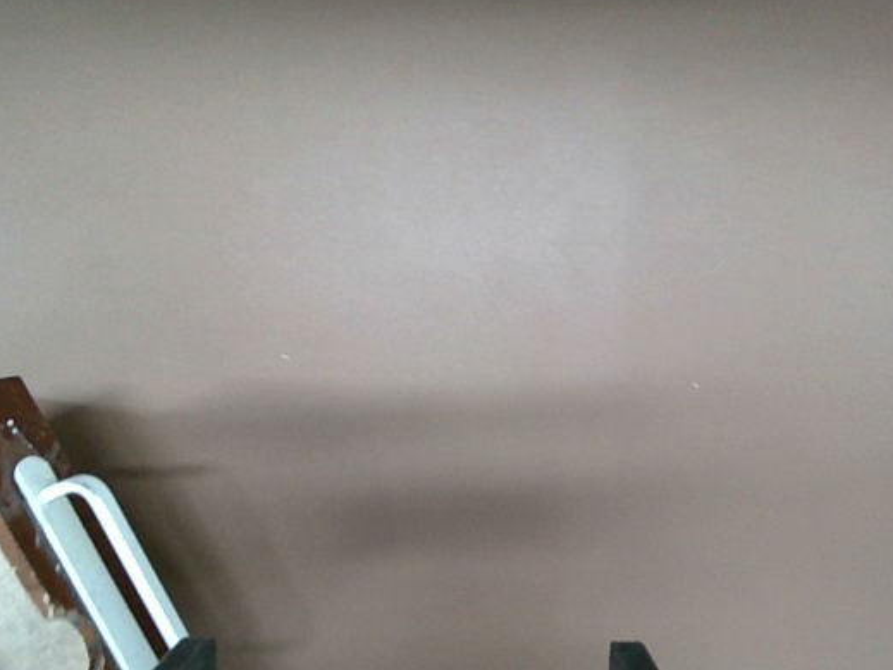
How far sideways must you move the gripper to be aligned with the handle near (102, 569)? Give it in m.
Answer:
0.194 m to the left
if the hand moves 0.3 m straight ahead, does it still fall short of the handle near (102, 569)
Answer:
no
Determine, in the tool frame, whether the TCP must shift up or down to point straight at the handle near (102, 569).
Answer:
down
